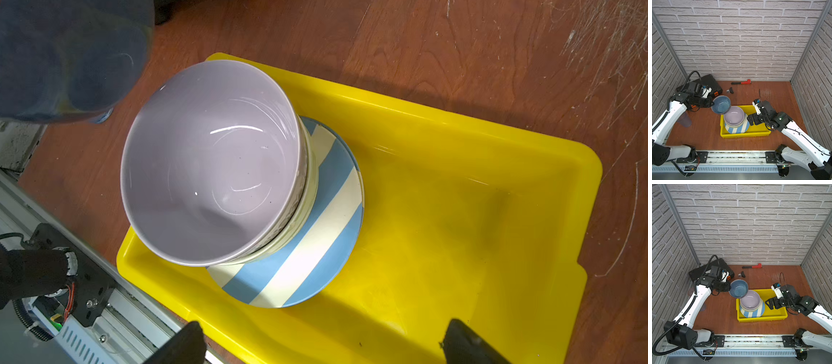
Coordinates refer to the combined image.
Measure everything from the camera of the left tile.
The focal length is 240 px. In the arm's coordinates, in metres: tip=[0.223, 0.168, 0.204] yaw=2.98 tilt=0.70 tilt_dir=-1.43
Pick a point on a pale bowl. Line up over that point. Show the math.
Pale bowl: at (309, 193)
Going straight down, the gripper lands at: (361, 276)
Offset right in the picture ≈ -0.032 m
Offset up in the picture ≈ 0.072 m
Picture right, in the arm's axes = (cos(yaw), sin(yaw)) = (cos(2.98), sin(2.98)) = (-0.987, 0.161)
Picture up, in the arm's axes = (-sin(yaw), cos(yaw)) = (-0.161, -0.987)
Move = offset right × picture right + offset up × picture up = -0.032 × (-0.987, 0.161) + 0.072 × (-0.161, -0.987) = (0.020, -0.076) m
Target = tip + move = (0.223, 0.168) + (0.020, -0.076) = (0.243, 0.092) m
Length of the move = √(0.020² + (-0.076)²) = 0.079 m
Lined up before the move (within 0.02 m)? 0.079 ≥ 0.02, so no
